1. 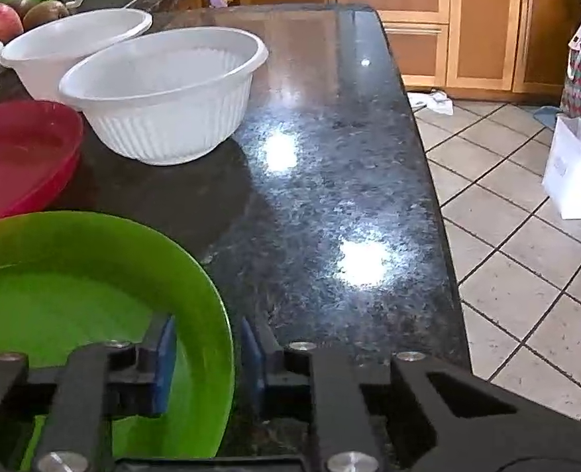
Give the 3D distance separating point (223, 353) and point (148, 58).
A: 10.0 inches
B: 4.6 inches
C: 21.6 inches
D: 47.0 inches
A: 10.0 inches
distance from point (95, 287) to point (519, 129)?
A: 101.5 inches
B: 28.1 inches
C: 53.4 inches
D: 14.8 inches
A: 101.5 inches
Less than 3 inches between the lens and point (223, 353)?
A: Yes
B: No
B: No
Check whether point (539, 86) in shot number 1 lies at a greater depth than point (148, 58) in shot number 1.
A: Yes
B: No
A: Yes
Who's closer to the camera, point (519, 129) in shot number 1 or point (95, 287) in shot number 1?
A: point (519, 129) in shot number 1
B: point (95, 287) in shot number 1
B: point (95, 287) in shot number 1
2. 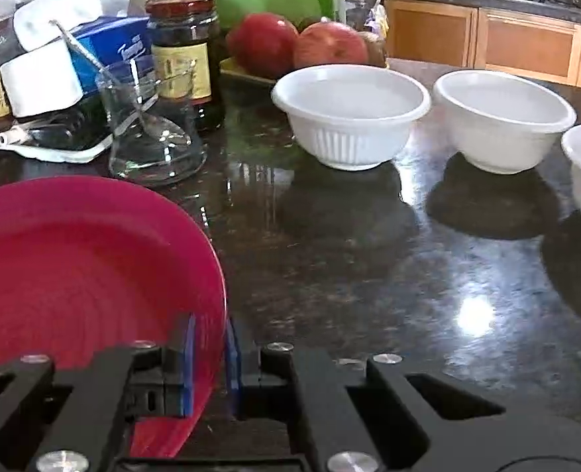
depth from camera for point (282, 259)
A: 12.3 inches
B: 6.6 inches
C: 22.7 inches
A: 12.3 inches
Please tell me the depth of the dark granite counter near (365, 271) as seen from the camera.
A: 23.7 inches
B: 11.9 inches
B: 11.9 inches
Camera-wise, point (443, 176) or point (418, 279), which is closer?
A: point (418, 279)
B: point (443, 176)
A: point (418, 279)
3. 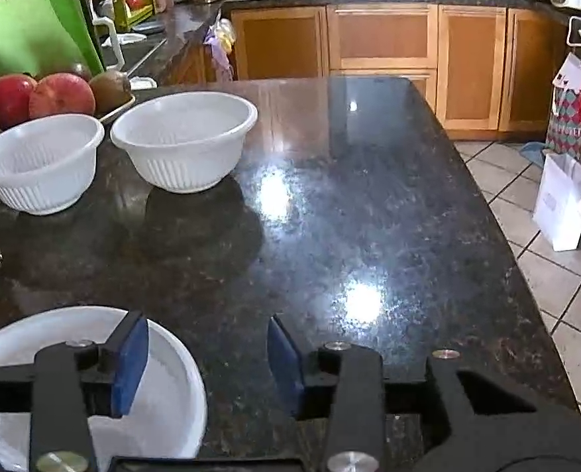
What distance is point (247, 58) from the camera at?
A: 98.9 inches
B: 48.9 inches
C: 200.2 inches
A: 98.9 inches
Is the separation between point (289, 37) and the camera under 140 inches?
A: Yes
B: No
A: Yes
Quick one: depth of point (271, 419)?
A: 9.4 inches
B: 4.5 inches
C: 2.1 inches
A: 9.4 inches
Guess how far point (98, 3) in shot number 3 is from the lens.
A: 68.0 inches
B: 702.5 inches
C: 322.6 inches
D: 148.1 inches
A: 68.0 inches
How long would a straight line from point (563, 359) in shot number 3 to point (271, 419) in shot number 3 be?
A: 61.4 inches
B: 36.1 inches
A: 61.4 inches
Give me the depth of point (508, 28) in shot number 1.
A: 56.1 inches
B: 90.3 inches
B: 90.3 inches
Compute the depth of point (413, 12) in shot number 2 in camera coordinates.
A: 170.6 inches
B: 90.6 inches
B: 90.6 inches
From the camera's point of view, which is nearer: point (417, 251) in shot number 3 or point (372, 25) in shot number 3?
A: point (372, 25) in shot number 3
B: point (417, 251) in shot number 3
B: point (417, 251) in shot number 3
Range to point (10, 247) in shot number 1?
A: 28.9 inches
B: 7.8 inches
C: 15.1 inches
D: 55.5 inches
B: 7.8 inches
